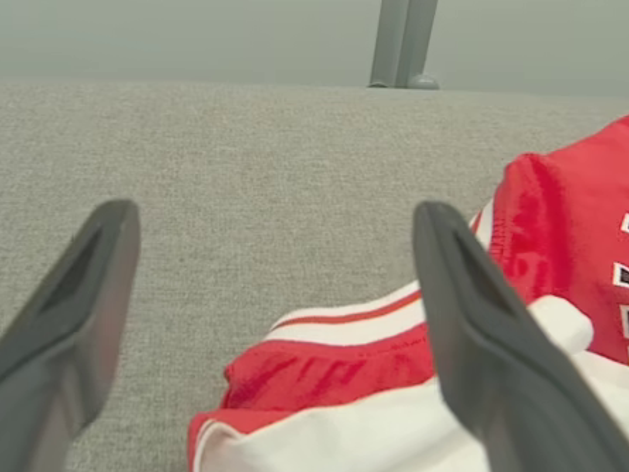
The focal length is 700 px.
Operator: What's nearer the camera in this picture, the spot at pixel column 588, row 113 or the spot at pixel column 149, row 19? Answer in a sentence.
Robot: Of the spot at pixel column 588, row 113 and the spot at pixel column 149, row 19, the shallower in depth is the spot at pixel column 588, row 113.
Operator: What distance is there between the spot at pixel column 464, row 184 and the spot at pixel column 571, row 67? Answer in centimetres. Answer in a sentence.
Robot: As the crow flies, the spot at pixel column 464, row 184 to the spot at pixel column 571, row 67 is 56.7 cm.
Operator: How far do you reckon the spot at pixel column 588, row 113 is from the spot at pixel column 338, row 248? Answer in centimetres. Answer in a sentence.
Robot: A straight line from the spot at pixel column 588, row 113 to the spot at pixel column 338, row 248 would be 25.7 cm long.
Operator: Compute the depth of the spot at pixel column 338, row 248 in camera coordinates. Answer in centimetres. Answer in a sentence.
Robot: The distance from the camera to the spot at pixel column 338, row 248 is 31.3 cm.
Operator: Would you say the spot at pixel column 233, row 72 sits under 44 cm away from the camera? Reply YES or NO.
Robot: NO.
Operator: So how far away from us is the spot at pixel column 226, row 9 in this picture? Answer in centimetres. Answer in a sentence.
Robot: The z-distance from the camera to the spot at pixel column 226, row 9 is 74.2 cm.
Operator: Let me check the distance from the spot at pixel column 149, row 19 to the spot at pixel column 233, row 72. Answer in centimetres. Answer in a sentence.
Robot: The straight-line distance between the spot at pixel column 149, row 19 and the spot at pixel column 233, row 72 is 11.5 cm.
